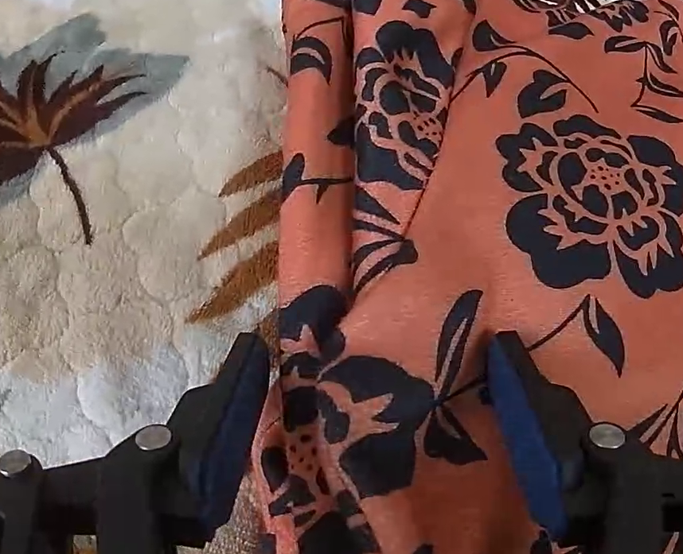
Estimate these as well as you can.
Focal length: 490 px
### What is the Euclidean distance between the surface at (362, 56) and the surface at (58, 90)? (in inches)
around 5.1 in

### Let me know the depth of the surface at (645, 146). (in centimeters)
around 13.9 cm

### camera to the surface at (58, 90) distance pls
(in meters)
around 0.167 m

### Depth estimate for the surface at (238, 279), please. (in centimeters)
around 15.3 cm

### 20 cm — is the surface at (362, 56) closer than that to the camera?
yes

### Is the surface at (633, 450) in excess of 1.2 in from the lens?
yes

